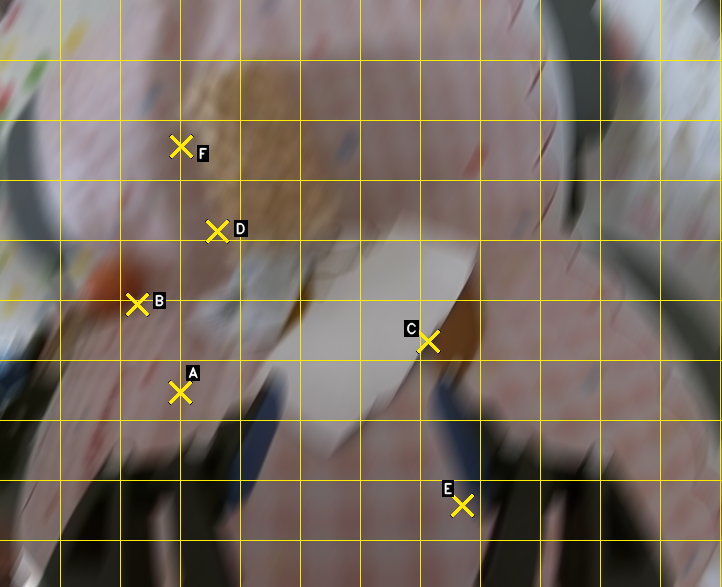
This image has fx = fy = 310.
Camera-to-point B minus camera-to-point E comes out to 19.5 centimetres.
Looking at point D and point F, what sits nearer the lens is point F.
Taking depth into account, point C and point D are 22.1 centimetres apart.
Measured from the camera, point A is 17.5 centimetres away.
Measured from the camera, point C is 18.8 centimetres away.
